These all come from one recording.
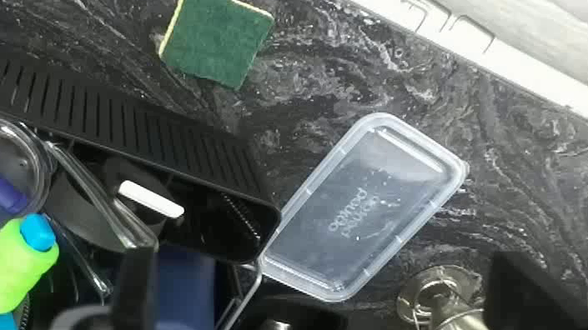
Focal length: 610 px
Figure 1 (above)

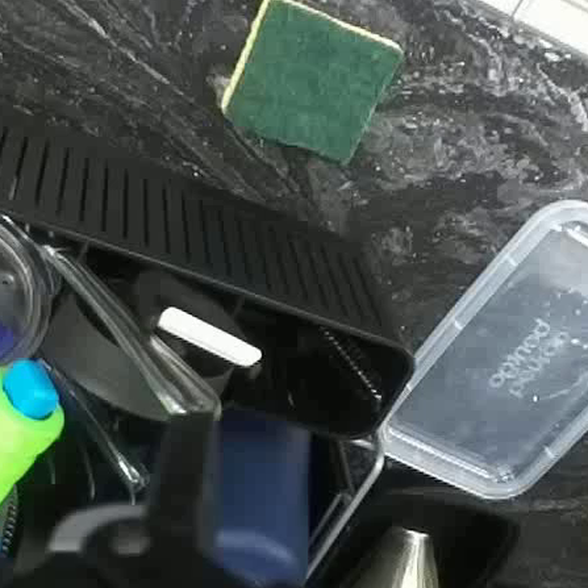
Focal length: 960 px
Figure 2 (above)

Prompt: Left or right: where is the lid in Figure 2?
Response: Right

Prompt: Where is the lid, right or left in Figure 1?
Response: Right

